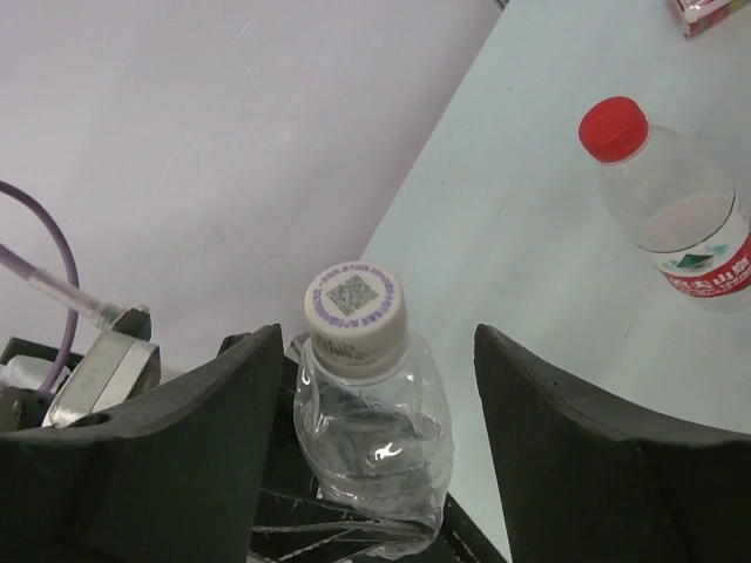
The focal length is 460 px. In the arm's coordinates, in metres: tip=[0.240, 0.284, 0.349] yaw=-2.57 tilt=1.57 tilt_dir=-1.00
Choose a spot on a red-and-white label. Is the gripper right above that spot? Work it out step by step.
Red-and-white label: at (712, 269)
Where the gripper would land: (376, 336)
Gap right in the image ≈ 0.078 m
Gap up in the image ≈ 0.118 m
Image right, in the arm's axes = (cos(yaw), sin(yaw)) = (cos(-2.57), sin(-2.57)) = (-0.841, -0.541)
Image up, in the arm's axes = (-sin(yaw), cos(yaw)) = (0.541, -0.841)
Move = gap right · image right + gap up · image up = 0.078 · (-0.841, -0.541) + 0.118 · (0.541, -0.841) = (-0.002, -0.141) m
Target = tip + move = (0.240, 0.284) + (-0.002, -0.141) = (0.238, 0.143) m
Length of the move = √((-0.002)² + (-0.141)²) = 0.141 m
Lined up (within 0.02 m)? 0.141 ≥ 0.02, so no
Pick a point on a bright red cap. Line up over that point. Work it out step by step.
Bright red cap: at (614, 129)
Where the gripper would land: (376, 336)
Gap right in the image ≈ 0.079 m
Gap up in the image ≈ 0.130 m
Image right, in the arm's axes = (cos(yaw), sin(yaw)) = (cos(-2.57), sin(-2.57)) = (-0.841, -0.541)
Image up, in the arm's axes = (-sin(yaw), cos(yaw)) = (0.541, -0.841)
Move = gap right · image right + gap up · image up = 0.079 · (-0.841, -0.541) + 0.130 · (0.541, -0.841) = (0.004, -0.152) m
Target = tip + move = (0.240, 0.284) + (0.004, -0.152) = (0.244, 0.132) m
Length of the move = √(0.004² + (-0.152)²) = 0.152 m
Lined up before moving (within 0.02 m)? 0.152 ≥ 0.02, so no
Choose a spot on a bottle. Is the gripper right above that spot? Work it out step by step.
Bottle: at (669, 196)
Where the gripper would land: (376, 336)
Gap right in the image ≈ 0.082 m
Gap up in the image ≈ 0.122 m
Image right, in the arm's axes = (cos(yaw), sin(yaw)) = (cos(-2.57), sin(-2.57)) = (-0.841, -0.541)
Image up, in the arm's axes = (-sin(yaw), cos(yaw)) = (0.541, -0.841)
Move = gap right · image right + gap up · image up = 0.082 · (-0.841, -0.541) + 0.122 · (0.541, -0.841) = (-0.003, -0.147) m
Target = tip + move = (0.240, 0.284) + (-0.003, -0.147) = (0.237, 0.137) m
Length of the move = √((-0.003)² + (-0.147)²) = 0.147 m
Lined up (within 0.02 m)? 0.147 ≥ 0.02, so no
